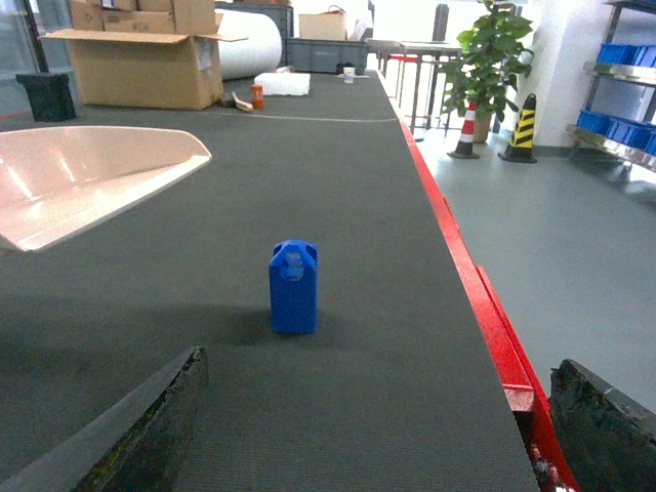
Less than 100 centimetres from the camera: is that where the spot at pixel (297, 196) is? yes
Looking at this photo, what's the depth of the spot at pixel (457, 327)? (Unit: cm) 44
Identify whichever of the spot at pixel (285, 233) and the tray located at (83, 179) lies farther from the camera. spot at pixel (285, 233)
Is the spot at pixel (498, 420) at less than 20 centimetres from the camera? no
